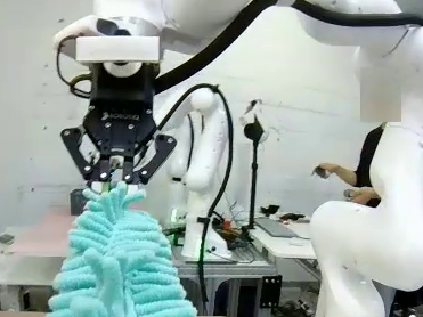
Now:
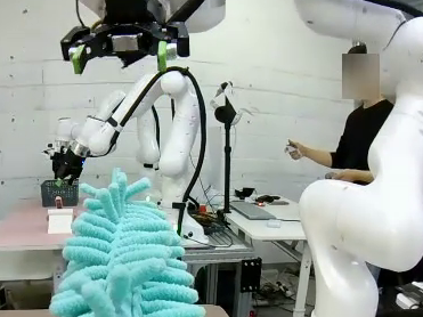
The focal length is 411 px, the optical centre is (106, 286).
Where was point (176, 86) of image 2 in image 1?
[205, 102]
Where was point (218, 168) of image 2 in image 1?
[245, 184]
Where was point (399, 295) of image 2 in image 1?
out of view
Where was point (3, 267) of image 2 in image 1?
[29, 272]
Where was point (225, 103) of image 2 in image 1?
[253, 120]
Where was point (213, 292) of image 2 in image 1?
[234, 307]
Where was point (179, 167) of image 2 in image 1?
[205, 182]
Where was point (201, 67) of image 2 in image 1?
[232, 84]
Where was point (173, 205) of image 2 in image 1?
[198, 220]
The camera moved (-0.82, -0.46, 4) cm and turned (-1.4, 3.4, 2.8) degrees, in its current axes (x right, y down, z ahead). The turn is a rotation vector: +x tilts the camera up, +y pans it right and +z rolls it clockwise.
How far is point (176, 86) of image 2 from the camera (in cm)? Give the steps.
Same point in image 1: (205, 102)
Lens distortion: too large to triangulate
Depth by eye ≈ 146.0 cm
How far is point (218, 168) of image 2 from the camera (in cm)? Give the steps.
Same point in image 1: (245, 184)
Lens distortion: too large to triangulate
Depth by eye ≈ 276.1 cm
